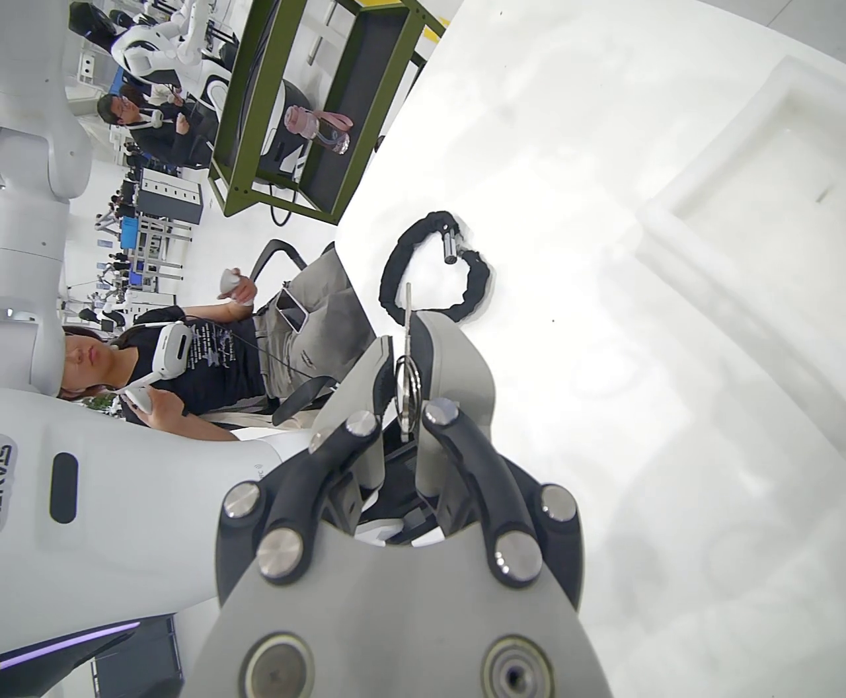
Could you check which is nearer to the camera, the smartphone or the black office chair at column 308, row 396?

the black office chair

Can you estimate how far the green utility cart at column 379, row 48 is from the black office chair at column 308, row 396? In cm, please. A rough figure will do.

approx. 110 centimetres

